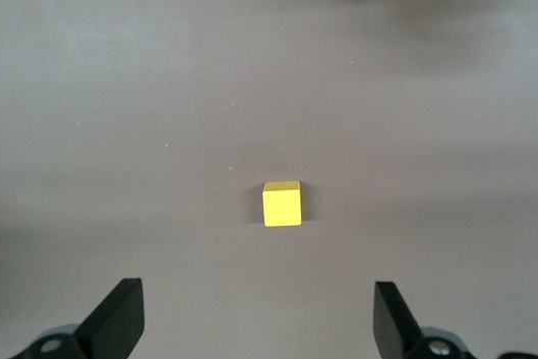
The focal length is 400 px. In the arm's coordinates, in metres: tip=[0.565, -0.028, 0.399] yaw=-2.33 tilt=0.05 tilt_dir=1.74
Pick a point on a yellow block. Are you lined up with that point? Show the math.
Yellow block: pixel (282, 196)
Where the gripper would land: (285, 147)
Offset right in the image ≈ -0.004 m
Offset up in the image ≈ -0.057 m
Image right, in the arm's axes = (cos(yaw), sin(yaw)) = (cos(-2.33), sin(-2.33)) = (-0.688, -0.725)
Image up, in the arm's axes = (-sin(yaw), cos(yaw)) = (0.725, -0.688)
Move = offset right * image right + offset up * image up = -0.004 * (-0.688, -0.725) + (-0.057) * (0.725, -0.688) = (-0.039, 0.042) m
Goal = tip + move = (0.565, -0.028) + (-0.039, 0.042) = (0.526, 0.014) m
Distance to move = sqrt((-0.039)^2 + 0.042^2) = 0.057 m
Lined up (within 0.02 m)? 0.057 >= 0.02, so no
